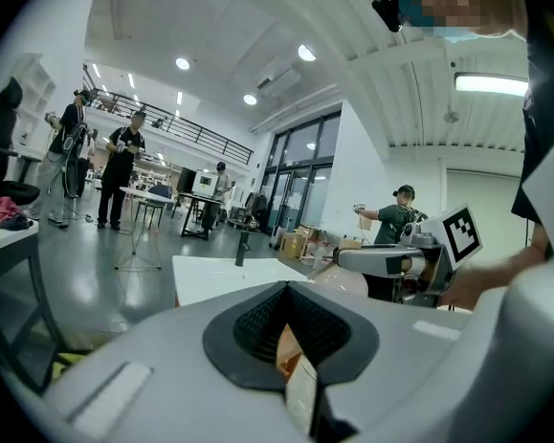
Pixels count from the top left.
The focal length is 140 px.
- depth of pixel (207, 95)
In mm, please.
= 4279
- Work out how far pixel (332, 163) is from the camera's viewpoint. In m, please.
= 3.559
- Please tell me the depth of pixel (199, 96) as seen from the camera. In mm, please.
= 4244
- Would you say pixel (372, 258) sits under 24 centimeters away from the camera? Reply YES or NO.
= YES
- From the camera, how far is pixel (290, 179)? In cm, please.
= 467.5
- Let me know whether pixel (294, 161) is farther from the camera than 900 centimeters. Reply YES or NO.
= NO
